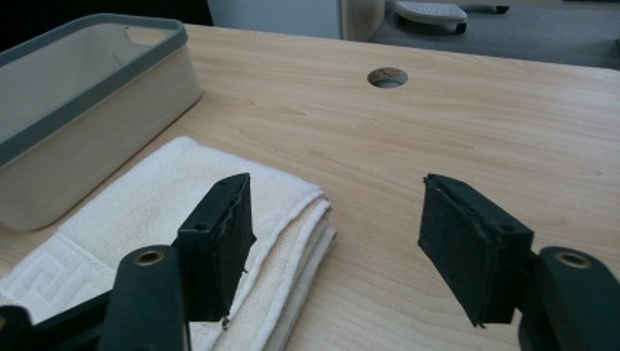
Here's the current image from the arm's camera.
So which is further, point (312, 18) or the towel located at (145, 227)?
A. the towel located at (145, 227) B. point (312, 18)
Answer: B. point (312, 18)
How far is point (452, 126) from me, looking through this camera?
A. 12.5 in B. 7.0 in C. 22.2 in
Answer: A. 12.5 in
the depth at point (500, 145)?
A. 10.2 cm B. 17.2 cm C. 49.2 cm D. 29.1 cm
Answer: D. 29.1 cm
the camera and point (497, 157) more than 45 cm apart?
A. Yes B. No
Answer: B. No
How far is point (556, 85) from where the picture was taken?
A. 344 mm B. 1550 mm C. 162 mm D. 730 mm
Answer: A. 344 mm
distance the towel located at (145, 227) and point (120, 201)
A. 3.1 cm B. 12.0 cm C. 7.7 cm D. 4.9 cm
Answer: A. 3.1 cm
